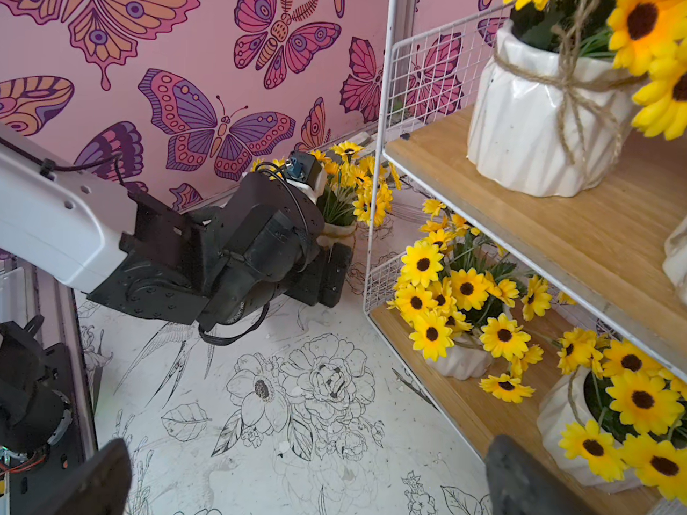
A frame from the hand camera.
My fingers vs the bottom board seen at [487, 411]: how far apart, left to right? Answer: right by 7.4 inches
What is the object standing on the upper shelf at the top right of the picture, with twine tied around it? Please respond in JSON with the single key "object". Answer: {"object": "white flower pot holding yellow artificial-looking flowers"}
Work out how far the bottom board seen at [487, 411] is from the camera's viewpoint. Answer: 15.1 inches
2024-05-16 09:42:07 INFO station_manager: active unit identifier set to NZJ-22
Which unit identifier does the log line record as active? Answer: The log line records the active unit identifier as NZJ-22.
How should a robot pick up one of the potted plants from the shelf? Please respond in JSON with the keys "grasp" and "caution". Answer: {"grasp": "Hold the pot firmly by its sides and keep it upright.", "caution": "Avoid pulling on the flowers or striking the shelf frame."}
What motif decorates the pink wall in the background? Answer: The pink wall is decorated with large, colourful butterflies.
